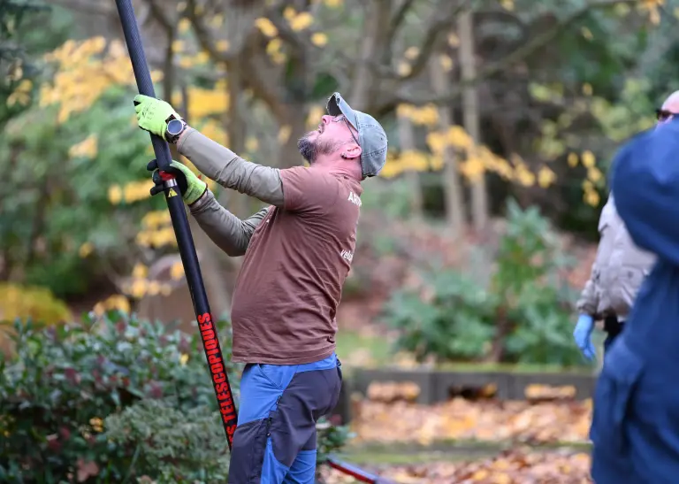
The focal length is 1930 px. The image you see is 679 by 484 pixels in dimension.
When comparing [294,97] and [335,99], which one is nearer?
[335,99]

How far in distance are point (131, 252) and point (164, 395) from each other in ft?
81.0

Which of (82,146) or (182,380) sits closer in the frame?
(182,380)

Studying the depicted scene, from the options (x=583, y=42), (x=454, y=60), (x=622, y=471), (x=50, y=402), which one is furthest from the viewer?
(x=454, y=60)

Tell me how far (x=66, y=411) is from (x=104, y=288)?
3239cm

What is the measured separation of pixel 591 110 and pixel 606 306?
21.3m

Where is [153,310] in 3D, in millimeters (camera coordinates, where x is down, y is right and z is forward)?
(750, -2049, 21297)

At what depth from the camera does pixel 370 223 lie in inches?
1677

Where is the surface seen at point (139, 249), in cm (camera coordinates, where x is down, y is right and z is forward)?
(12, -338, 3266)

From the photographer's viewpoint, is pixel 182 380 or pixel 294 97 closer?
pixel 182 380

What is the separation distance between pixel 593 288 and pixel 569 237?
31309mm

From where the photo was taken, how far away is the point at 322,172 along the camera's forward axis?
7148 millimetres

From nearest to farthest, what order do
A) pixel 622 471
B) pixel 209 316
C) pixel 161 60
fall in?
pixel 622 471 → pixel 209 316 → pixel 161 60

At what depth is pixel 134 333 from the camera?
10.4 meters

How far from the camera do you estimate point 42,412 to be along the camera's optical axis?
388 inches

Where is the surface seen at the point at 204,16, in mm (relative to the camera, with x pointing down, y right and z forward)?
(-1838, -1099, 15766)

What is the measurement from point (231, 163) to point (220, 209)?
3.18 ft

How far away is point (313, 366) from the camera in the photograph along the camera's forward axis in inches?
287

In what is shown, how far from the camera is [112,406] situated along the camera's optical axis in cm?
984

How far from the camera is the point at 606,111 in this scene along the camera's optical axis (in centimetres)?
3494

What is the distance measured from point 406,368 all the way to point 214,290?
409 centimetres

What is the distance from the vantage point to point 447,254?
38.0m

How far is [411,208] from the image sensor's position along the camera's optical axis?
4731cm
